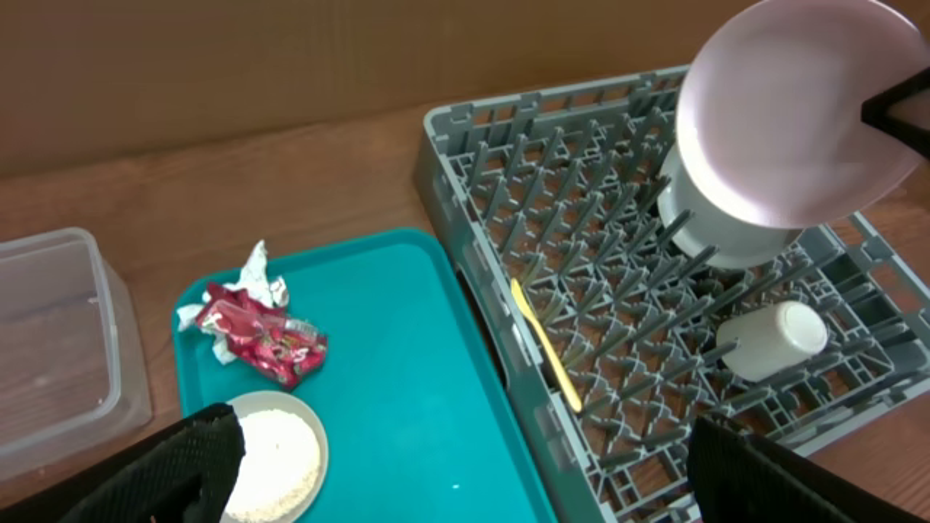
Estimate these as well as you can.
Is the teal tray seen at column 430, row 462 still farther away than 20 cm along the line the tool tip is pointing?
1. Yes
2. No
1

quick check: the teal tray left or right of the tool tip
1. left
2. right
1

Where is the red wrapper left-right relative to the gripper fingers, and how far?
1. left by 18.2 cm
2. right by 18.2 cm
1

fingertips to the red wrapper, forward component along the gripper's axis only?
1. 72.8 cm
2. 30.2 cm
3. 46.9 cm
2

